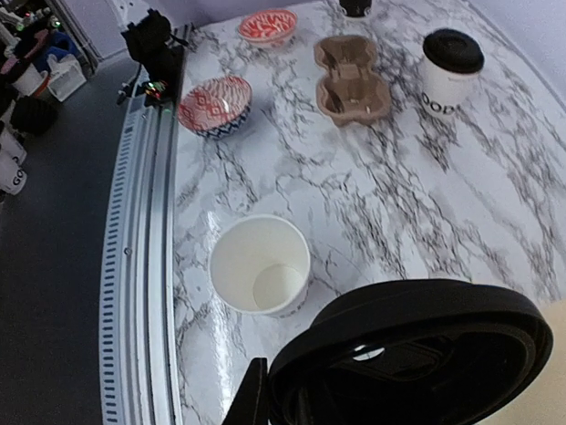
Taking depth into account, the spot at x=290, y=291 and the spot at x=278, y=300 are 1.7cm apart.
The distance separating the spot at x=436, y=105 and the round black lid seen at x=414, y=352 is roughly 42.2cm.
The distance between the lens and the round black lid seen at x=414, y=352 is 8.7cm.
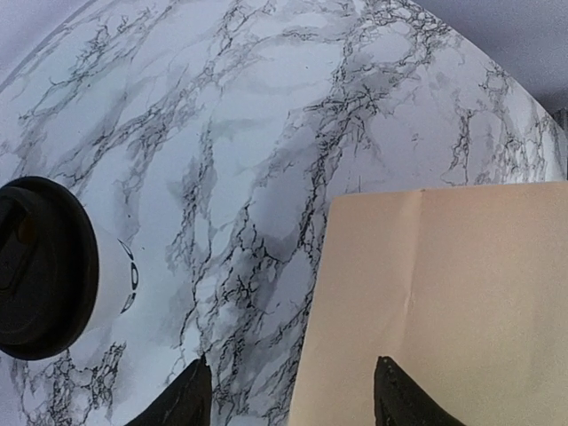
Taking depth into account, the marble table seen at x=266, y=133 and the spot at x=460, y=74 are 28.0cm apart.
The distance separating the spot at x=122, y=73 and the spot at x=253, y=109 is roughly 14.7cm.
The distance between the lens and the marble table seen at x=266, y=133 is 25.4cm.
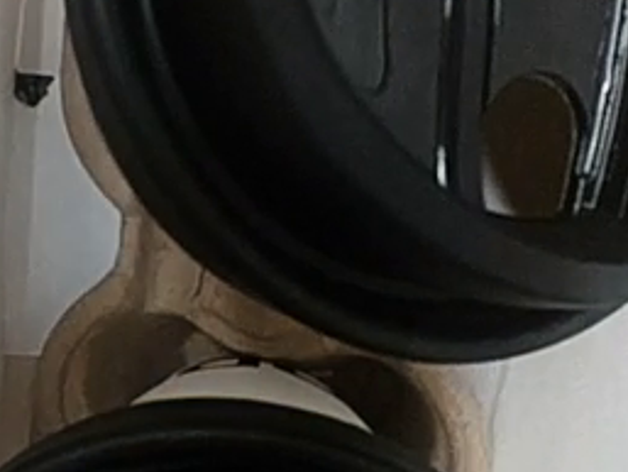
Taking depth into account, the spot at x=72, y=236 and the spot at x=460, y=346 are 16.3cm apart.
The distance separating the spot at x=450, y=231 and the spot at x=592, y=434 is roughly 13.1cm.
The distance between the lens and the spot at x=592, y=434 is 20.7cm.
